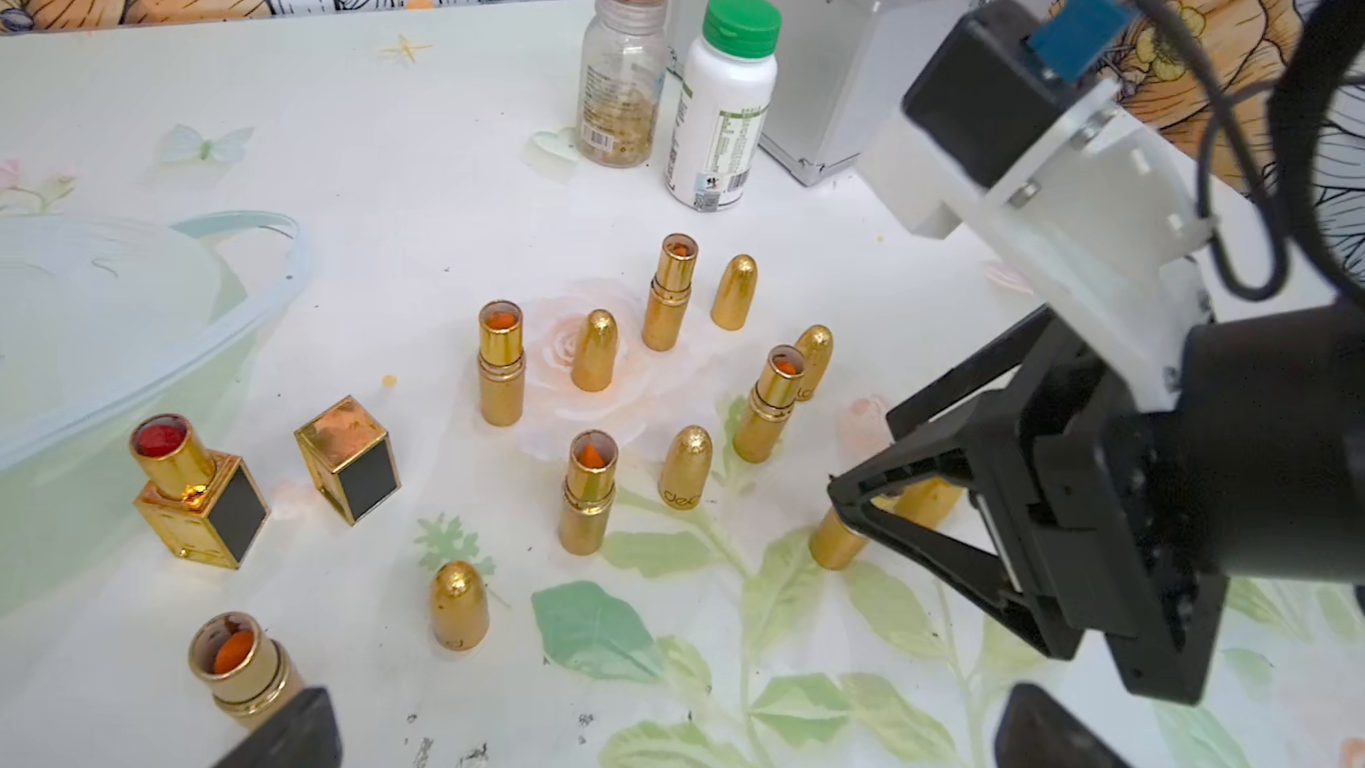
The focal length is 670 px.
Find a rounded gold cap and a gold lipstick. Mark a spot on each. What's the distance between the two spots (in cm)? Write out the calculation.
Rounded gold cap: at (739, 277), depth ~ 34.0 cm
Gold lipstick: at (200, 502), depth ~ 21.8 cm
Offset in the image plane ~ 20.2 cm
Depth offset = 34.0 - 21.8 = 12.2 cm
Straight-line distance = sqrt(offset in the image plane**2 + depth offset**2) = sqrt(20.2**2 + 12.2**2) = 23.6 cm
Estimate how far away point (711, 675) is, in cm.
25.1
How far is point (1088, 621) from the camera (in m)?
0.158
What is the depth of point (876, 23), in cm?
37.4
